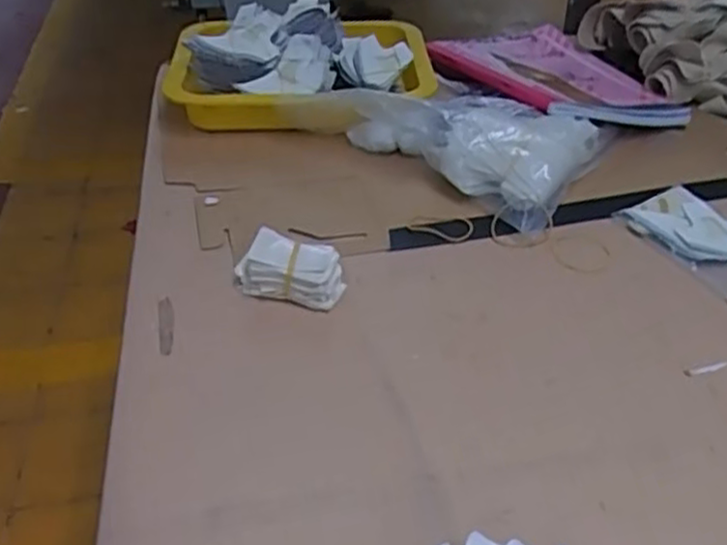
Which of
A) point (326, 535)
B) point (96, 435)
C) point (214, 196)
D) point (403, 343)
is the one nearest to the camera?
point (326, 535)

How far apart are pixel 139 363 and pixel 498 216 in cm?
28.5

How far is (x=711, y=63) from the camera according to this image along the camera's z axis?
27.06 inches

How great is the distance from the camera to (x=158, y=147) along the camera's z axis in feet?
2.136

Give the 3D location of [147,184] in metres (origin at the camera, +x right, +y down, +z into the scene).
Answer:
(-0.178, -0.073, 0.617)

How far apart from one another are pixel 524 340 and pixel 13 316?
1.373 metres

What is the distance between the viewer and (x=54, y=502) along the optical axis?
3.961 ft

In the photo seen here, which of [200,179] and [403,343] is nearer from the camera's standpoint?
[403,343]

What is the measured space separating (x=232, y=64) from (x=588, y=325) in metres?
0.395

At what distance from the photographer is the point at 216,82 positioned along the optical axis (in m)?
0.686

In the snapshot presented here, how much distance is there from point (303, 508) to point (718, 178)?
0.449 m

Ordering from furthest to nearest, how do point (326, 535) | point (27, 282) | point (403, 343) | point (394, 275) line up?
point (27, 282), point (394, 275), point (403, 343), point (326, 535)

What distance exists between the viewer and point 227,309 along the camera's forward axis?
52.2 centimetres

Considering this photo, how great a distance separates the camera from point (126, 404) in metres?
0.452

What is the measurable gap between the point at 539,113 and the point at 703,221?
15.8cm

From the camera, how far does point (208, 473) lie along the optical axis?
41.2cm

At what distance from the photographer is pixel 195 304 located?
523 millimetres

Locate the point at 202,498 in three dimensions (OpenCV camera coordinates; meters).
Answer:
(-0.087, 0.122, 0.402)

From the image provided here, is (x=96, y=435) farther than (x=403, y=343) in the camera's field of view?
Yes

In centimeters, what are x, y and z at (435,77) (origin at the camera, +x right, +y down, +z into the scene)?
(7.1, -19.2, 72.2)

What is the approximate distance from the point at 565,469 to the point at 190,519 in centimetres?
20.7

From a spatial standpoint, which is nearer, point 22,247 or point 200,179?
point 200,179

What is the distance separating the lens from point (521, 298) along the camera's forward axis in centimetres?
51.9
